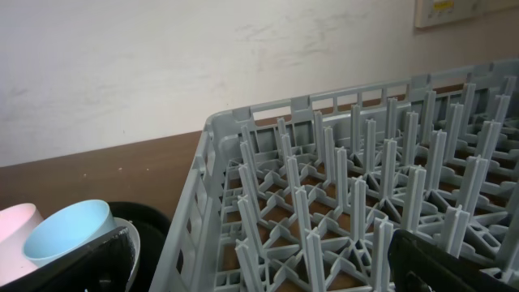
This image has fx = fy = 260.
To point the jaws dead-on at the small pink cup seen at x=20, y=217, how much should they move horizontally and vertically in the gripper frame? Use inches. The alignment correction needed for the small pink cup seen at x=20, y=217 in gripper coordinates is 10.7in left and 5.1in down.
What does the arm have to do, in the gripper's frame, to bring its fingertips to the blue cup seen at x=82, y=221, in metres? Using the gripper's own axes, the move from the fingertips to the blue cup seen at x=82, y=221 is 0.193m left, 0.124m down and 0.152m forward.
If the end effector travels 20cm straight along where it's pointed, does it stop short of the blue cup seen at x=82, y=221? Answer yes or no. no
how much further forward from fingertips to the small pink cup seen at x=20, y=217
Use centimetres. I'd say 16.4cm.
